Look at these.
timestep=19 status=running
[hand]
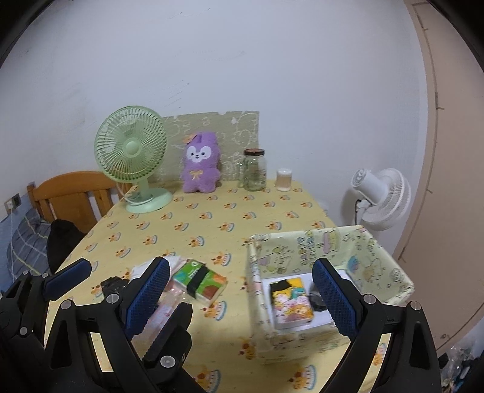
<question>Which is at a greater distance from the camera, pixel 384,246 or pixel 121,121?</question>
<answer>pixel 384,246</answer>
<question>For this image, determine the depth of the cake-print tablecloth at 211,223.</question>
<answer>about 46.8 centimetres</answer>
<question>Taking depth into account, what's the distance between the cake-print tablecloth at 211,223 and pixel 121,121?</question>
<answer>about 36.6 centimetres</answer>
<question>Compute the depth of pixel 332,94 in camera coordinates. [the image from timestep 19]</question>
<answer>about 60.1 centimetres</answer>
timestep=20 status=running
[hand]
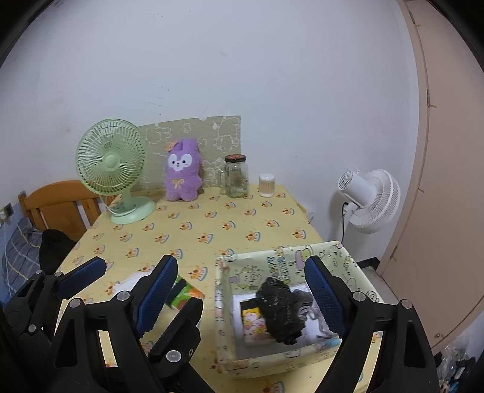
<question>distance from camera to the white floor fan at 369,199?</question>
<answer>about 61.8 centimetres</answer>
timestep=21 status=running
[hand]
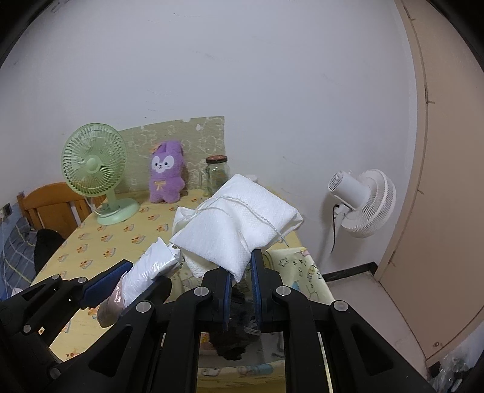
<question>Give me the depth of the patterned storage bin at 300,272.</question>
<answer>about 24.3 centimetres</answer>
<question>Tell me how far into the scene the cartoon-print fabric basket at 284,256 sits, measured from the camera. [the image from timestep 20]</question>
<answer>about 26.0 centimetres</answer>
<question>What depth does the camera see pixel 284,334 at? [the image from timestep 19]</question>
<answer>about 12.7 centimetres</answer>
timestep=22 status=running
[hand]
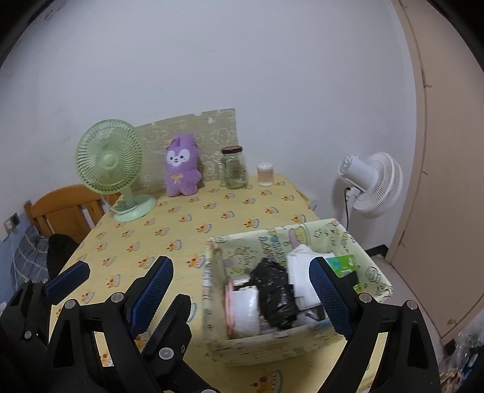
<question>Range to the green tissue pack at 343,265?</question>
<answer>about 18.9 centimetres</answer>
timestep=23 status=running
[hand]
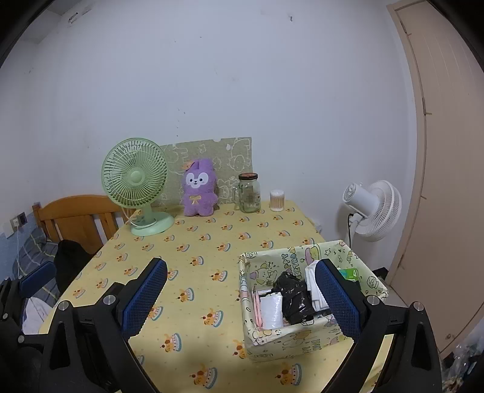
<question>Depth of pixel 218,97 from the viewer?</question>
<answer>about 65.0 centimetres</answer>
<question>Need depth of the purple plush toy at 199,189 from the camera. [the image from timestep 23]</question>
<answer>about 67.8 centimetres</answer>
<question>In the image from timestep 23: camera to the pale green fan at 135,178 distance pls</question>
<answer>about 46.5 centimetres</answer>
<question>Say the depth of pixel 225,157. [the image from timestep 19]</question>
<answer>about 71.5 centimetres</answer>
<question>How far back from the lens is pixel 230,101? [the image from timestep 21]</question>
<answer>about 59.5 centimetres</answer>
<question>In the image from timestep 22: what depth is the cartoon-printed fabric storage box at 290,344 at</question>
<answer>about 13.2 centimetres</answer>
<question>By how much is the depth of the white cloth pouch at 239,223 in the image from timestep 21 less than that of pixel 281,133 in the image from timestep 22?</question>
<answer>56.4 centimetres</answer>
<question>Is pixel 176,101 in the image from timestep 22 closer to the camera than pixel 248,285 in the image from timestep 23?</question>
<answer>no</answer>
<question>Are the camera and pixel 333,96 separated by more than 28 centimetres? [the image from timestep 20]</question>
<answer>yes</answer>
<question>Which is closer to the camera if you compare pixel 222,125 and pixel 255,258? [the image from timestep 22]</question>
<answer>pixel 255,258</answer>
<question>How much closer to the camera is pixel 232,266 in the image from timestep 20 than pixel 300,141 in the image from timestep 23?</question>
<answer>48.0 centimetres</answer>
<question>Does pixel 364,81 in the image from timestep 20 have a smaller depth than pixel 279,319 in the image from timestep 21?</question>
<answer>no</answer>
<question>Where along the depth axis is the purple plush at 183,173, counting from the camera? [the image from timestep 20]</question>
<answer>about 60.4 centimetres</answer>
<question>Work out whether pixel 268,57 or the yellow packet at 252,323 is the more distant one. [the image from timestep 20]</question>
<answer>pixel 268,57</answer>
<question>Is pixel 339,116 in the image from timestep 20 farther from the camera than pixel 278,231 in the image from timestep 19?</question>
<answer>yes</answer>
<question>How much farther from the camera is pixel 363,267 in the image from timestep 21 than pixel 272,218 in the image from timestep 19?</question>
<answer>60.4 centimetres</answer>
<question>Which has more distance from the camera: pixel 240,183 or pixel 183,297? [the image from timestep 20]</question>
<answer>pixel 240,183</answer>
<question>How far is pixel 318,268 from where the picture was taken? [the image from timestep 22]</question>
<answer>about 9.8 centimetres</answer>
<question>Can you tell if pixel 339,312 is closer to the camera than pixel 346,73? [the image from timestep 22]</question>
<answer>yes</answer>
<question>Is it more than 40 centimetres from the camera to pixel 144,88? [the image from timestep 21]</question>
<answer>yes</answer>
